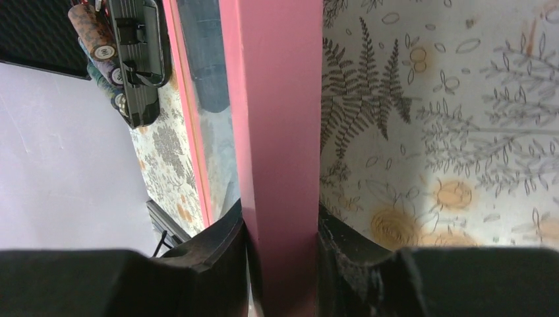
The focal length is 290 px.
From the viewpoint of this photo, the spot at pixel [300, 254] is 4 inches away.
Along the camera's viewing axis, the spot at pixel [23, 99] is 25 inches out.
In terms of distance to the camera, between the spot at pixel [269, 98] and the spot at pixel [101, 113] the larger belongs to the spot at pixel [101, 113].
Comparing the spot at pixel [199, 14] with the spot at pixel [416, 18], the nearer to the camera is the spot at pixel [416, 18].
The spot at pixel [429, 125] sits 6 inches from the camera.
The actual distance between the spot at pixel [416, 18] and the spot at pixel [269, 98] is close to 5 inches.
